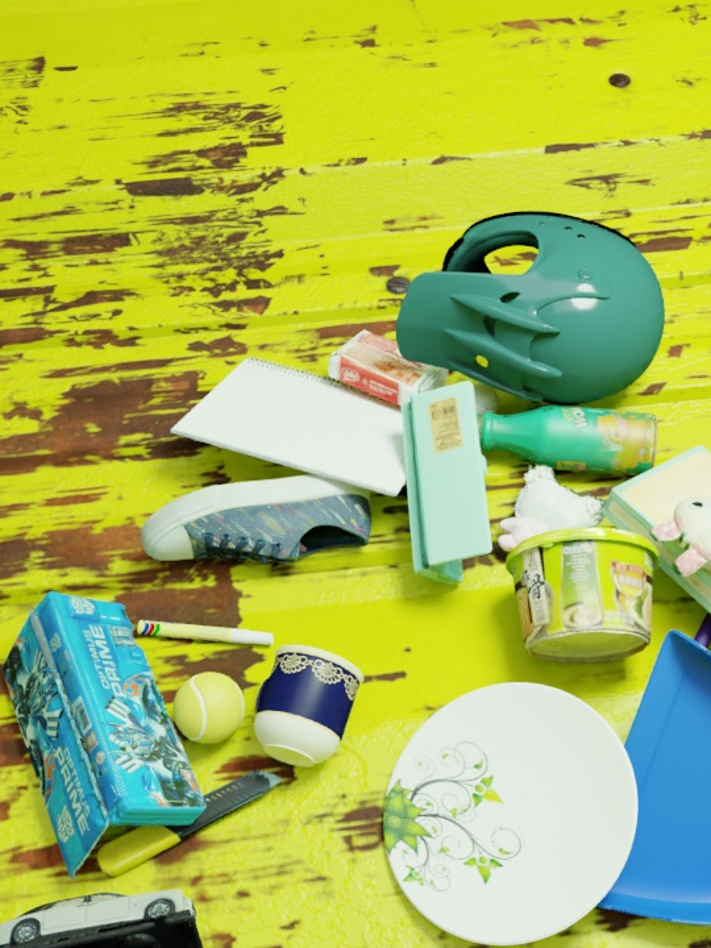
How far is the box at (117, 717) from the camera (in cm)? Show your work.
Opposite edges: (48, 592), (141, 826)
Real span ≈ 23.1 cm
Span in the image = √((141 - 48)² + (826 - 592)²) = 252 px
Focal length ≈ 1210 px
Depth = focal length × real span / span in the image = 1210 × 23.1 / 252 = 110.9 cm
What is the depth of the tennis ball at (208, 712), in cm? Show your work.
Opposite edges: (172, 708), (245, 708)
Real span ≈ 6.8 cm
Span in the image = 245 - 172 = 73 px
Depth = focal length × real span / span in the image = 1210 × 6.8 / 73 = 112.7 cm
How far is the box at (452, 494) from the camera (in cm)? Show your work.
Opposite edges: (441, 387), (452, 583)
Real span ≈ 19.5 cm
Span in the image = √((452 - 441)² + (583 - 387)²) = 196 px
Depth = focal length × real span / span in the image = 1210 × 19.5 / 196 = 120.4 cm
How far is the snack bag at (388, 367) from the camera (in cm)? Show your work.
Opposite edges: (344, 343), (443, 385)
Real span ≈ 11.8 cm
Span in the image = √((443 - 344)² + (385 - 343)²) = 108 px
Depth = focal length × real span / span in the image = 1210 × 11.8 / 108 = 132.2 cm
